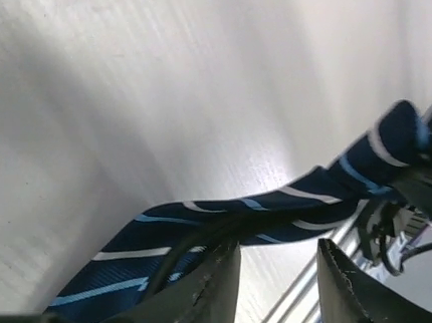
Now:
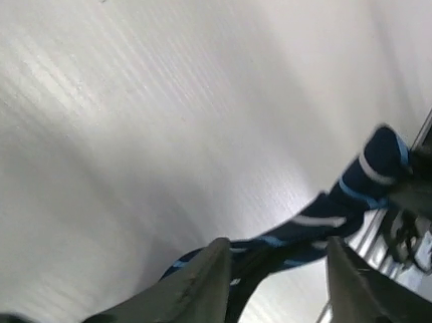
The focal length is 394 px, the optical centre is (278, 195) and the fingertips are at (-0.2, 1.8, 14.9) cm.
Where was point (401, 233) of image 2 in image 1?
[377, 229]
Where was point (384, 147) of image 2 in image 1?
[401, 126]
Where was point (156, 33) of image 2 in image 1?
out of view
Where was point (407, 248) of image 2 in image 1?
[379, 245]
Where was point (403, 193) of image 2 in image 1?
[410, 181]
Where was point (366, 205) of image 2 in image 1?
[364, 188]
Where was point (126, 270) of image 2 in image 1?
[77, 211]
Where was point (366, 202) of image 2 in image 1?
[365, 185]
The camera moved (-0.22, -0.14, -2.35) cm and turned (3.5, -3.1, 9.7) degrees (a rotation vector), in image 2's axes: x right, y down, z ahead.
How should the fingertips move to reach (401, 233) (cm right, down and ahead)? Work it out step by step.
In image 1: (377, 229)
Lens distortion: small
Corrected for the turn = (377, 229) rotated by (-3.5, 3.1, -9.7) degrees = (407, 235)
Disparity in x = 407 - 401 = 6 px, too small to triangulate
Depth ≈ 36.3 cm
Right of the camera = (x - centre x) * depth / focal length = (401 - 278) * 36.3 / 394 = 11.3 cm
Down from the camera = (y - centre y) * depth / focal length = (233 - 195) * 36.3 / 394 = 3.5 cm
Offset = (right, down, depth) - fingertips = (11.3, 3.5, 36.3) - (-0.2, 1.8, 14.9) = (11.5, 1.7, 21.4) cm
Between the fingers? no
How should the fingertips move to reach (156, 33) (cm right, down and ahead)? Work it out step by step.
In image 1: out of view, so can't triangulate
Depth ≈ 18.1 cm
Right of the camera = (x - centre x) * depth / focal length = (156 - 278) * 18.1 / 394 = -5.6 cm
Down from the camera = (y - centre y) * depth / focal length = (33 - 195) * 18.1 / 394 = -7.4 cm
Offset = (right, down, depth) - fingertips = (-5.6, -7.4, 18.1) - (-0.2, 1.8, 14.9) = (-5.4, -9.2, 3.2) cm
Between the fingers? no
